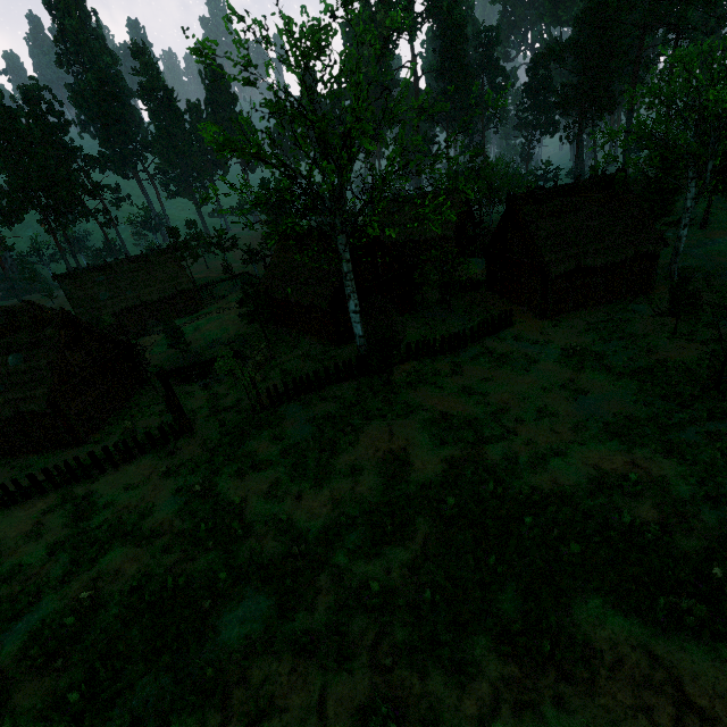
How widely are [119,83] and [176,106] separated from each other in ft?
33.0

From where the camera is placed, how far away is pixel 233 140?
1395 centimetres

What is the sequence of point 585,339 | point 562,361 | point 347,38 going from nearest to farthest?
point 562,361 < point 585,339 < point 347,38

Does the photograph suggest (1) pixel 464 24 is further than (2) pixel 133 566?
Yes

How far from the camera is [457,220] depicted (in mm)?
42156

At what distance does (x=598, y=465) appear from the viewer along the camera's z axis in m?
12.0

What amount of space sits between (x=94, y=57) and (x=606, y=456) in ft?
311

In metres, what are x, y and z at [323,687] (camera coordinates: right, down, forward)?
(-0.85, 6.82, 7.64)

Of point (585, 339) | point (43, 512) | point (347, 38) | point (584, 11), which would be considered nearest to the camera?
point (43, 512)

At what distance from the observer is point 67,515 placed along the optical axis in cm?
1508

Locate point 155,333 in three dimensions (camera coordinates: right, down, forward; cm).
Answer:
(-2324, -336, 4053)

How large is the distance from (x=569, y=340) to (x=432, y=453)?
13420 millimetres

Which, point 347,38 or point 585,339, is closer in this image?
point 585,339

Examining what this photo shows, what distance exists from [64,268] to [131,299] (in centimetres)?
4987

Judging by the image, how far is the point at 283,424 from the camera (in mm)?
17688

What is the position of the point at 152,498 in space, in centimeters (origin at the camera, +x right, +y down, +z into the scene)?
(-847, 541, 1461)

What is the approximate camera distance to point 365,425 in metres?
16.5

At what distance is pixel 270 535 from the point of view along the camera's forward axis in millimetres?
11805

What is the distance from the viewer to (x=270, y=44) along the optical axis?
13.8 m

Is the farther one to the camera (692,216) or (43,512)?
(692,216)

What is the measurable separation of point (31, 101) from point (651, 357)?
286 ft

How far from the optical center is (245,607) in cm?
967

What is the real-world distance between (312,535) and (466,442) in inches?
270
